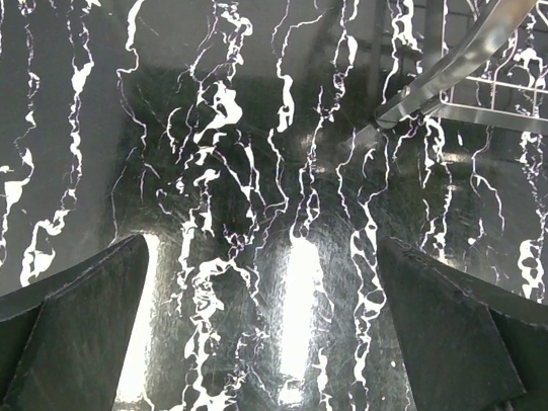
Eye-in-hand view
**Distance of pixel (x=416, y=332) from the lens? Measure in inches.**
About 4.5 inches.

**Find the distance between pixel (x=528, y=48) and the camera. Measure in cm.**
It's 38.8 centimetres away.

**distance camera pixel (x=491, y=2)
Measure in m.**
Maybe 0.203 metres.

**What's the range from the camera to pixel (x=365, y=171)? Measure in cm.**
The camera is 35.7 centimetres from pixel (x=365, y=171).

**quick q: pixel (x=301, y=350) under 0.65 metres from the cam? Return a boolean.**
True

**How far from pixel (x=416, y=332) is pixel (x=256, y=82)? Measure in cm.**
Around 28.2 centimetres.

